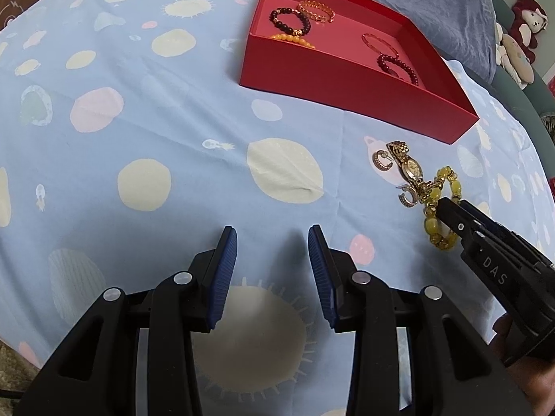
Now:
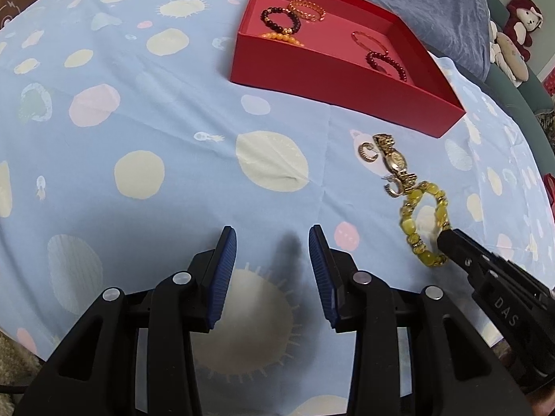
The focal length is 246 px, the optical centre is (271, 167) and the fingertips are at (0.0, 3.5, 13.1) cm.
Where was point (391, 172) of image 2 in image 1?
[407, 181]
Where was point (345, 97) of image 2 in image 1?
[358, 102]
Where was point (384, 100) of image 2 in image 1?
[397, 105]
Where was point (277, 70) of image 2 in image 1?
[288, 74]
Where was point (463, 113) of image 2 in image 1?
[476, 119]
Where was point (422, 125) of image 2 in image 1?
[434, 131]
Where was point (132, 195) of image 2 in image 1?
[137, 206]
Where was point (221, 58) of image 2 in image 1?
[229, 60]
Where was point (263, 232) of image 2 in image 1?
[275, 245]
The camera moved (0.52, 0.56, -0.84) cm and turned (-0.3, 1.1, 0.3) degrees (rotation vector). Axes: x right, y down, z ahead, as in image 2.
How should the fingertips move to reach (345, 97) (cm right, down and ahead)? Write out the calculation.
Match in image 1: (358, 102)
Lens distortion: small
Without the rotation = (358, 102) rotated by (0.3, -1.1, -0.3) degrees = (352, 101)
Parallax in x = 352 - 345 = 7 px, too small to triangulate
Depth by eye ≈ 20.2 cm
Right of the camera ≈ 6.5 cm
Down from the camera ≈ -6.1 cm
From the fingertips = (right, down, depth) - fingertips = (6.5, -6.1, 20.2) - (0.0, 3.5, 13.1) = (6.5, -9.6, 7.1) cm
Would the fingertips close on that exact spot? no
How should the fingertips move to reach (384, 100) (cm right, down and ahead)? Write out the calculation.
Match in image 1: (397, 105)
Lens distortion: too large to triangulate
Depth by eye ≈ 20.0 cm
Right of the camera ≈ 10.3 cm
Down from the camera ≈ -6.1 cm
From the fingertips = (right, down, depth) - fingertips = (10.3, -6.1, 20.0) - (0.0, 3.5, 13.1) = (10.3, -9.6, 6.9) cm
Would the fingertips close on that exact spot? no
